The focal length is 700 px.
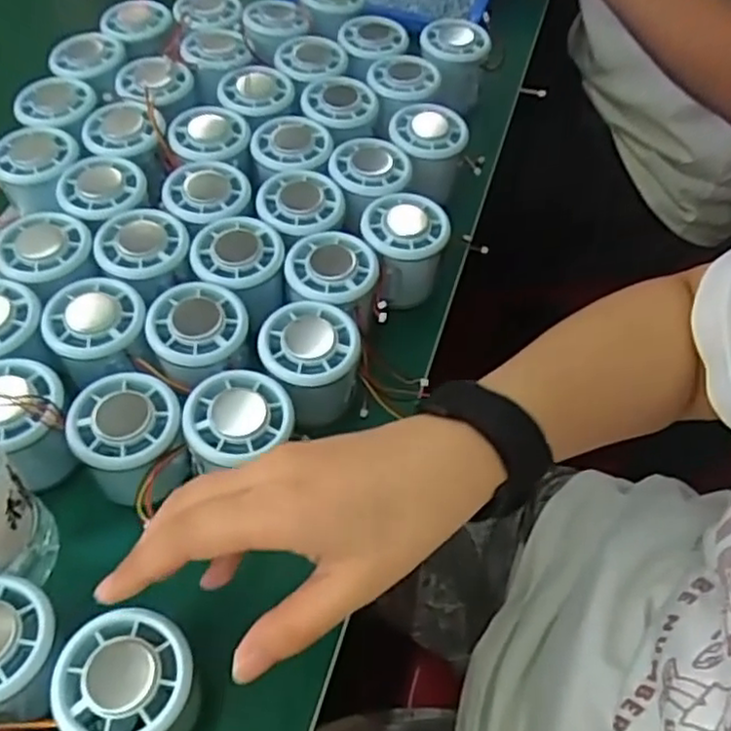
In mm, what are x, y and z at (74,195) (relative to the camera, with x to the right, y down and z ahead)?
(-190, -111, 454)

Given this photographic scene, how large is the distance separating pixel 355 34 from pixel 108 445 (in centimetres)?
40.4

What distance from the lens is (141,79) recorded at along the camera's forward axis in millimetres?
513

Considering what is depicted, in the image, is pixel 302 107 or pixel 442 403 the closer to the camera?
pixel 442 403

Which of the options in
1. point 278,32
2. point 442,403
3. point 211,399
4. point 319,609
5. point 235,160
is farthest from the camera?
point 278,32

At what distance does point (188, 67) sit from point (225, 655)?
1.373 feet

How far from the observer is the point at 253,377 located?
0.381 m

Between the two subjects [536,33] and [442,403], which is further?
[536,33]

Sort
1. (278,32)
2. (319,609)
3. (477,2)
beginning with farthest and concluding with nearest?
(477,2)
(278,32)
(319,609)

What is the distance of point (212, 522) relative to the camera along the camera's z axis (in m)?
0.266

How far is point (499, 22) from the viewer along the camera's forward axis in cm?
74.0

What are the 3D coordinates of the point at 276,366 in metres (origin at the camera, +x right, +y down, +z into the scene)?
(-0.050, 0.001, 0.389)

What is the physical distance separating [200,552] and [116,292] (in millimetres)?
201

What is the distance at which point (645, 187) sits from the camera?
0.769 m

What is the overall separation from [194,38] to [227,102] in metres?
0.080

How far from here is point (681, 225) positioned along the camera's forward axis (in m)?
0.791

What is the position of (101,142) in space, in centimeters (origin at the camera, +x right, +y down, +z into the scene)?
(-18.3, -15.4, 48.4)

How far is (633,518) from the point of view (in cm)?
47.7

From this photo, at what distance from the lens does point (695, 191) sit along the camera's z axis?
76.8cm

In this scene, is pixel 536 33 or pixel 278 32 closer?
pixel 278 32

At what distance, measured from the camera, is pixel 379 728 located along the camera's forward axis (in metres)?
0.550

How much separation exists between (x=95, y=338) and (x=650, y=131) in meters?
0.625

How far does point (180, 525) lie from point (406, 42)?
454 millimetres
